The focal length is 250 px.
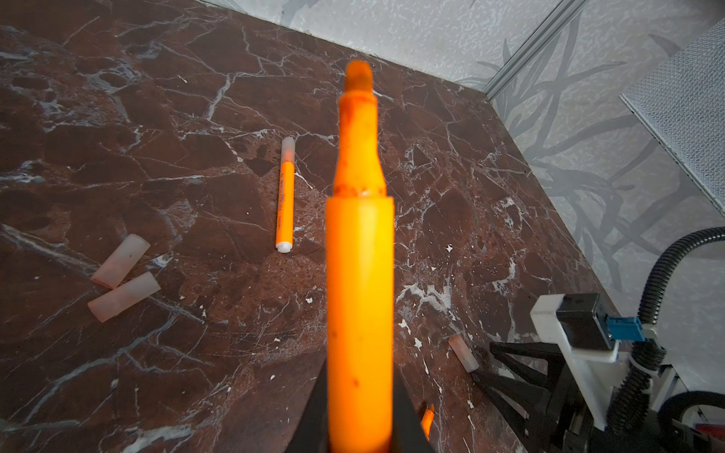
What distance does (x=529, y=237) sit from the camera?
485 mm

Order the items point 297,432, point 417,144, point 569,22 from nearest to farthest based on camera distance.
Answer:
point 297,432 < point 417,144 < point 569,22

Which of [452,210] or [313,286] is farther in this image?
[452,210]

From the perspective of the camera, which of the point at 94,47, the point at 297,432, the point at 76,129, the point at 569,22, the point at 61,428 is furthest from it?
the point at 569,22

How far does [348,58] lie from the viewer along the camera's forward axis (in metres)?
0.467

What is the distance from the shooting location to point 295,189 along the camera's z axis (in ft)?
0.953

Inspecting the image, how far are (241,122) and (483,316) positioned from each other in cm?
38.1

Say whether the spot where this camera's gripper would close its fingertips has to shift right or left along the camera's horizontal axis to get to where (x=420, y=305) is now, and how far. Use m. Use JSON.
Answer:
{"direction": "right", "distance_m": 0.070}

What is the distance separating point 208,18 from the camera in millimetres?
347

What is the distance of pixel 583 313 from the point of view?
188mm

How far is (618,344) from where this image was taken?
191 mm

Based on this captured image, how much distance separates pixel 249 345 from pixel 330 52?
0.449 meters

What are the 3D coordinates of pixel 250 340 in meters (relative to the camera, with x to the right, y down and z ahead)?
(-0.090, 0.088, 0.208)

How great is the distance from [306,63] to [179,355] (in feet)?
1.303

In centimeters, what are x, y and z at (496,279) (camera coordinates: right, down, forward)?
(20.4, 7.7, 38.4)

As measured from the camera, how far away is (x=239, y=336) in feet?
0.674

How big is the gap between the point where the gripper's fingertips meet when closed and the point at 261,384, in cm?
14.5

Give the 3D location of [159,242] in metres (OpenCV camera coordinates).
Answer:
(-0.166, 0.013, 0.209)

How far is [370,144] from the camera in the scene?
0.185 feet

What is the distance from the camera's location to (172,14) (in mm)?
322

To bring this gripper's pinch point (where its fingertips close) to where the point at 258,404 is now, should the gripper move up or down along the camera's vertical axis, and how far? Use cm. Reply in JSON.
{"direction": "down", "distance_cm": 7.6}

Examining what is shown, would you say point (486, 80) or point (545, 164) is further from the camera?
point (486, 80)

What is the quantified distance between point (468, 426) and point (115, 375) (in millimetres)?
305

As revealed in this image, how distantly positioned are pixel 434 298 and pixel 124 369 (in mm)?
288

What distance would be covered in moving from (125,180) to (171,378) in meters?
0.157

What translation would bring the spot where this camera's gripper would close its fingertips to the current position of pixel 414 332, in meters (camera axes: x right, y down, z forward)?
(0.059, 0.059, 0.186)

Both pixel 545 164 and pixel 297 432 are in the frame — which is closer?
pixel 297 432
